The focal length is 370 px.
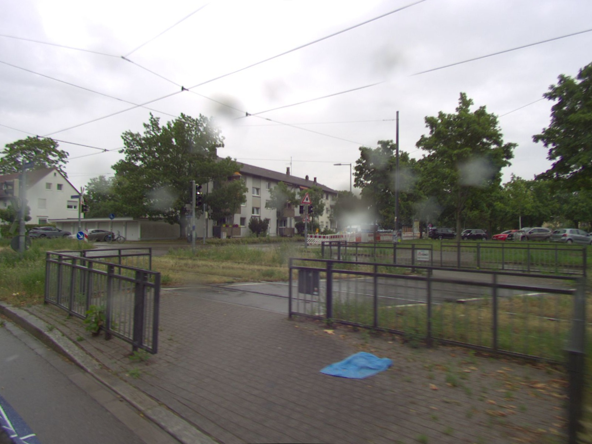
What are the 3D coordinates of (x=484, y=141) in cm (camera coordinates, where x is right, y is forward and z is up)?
(1168, 2309, 487)

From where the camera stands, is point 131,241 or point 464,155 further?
point 131,241

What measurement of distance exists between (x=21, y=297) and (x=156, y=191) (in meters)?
34.7

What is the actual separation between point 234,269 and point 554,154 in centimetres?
1741

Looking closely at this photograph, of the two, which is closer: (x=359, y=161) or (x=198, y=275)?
(x=198, y=275)

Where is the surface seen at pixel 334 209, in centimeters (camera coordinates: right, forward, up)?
(643, 6222, 198)

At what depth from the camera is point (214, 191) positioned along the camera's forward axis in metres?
37.6

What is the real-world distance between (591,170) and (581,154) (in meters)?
3.95

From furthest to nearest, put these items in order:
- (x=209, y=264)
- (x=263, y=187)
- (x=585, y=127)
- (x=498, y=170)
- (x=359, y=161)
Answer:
1. (x=263, y=187)
2. (x=359, y=161)
3. (x=498, y=170)
4. (x=585, y=127)
5. (x=209, y=264)

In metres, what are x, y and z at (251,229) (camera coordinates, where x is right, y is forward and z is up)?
(-5.93, 49.13, -0.94)

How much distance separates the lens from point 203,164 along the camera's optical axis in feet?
122

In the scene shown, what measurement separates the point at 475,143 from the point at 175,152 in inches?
1163

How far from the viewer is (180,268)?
41.7 ft

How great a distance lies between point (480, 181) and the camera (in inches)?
890

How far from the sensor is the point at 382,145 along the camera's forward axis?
33.1 metres

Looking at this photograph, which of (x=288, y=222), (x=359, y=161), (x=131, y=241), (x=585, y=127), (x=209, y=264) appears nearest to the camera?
(x=209, y=264)

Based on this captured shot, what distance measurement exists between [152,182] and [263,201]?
21.2m

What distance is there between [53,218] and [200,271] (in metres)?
58.0

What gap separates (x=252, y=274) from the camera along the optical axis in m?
11.3

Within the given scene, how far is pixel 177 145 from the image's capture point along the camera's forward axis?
4029 cm

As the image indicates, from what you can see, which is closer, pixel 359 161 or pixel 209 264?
pixel 209 264

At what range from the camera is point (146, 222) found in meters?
41.5

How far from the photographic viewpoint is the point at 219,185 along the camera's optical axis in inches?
1625
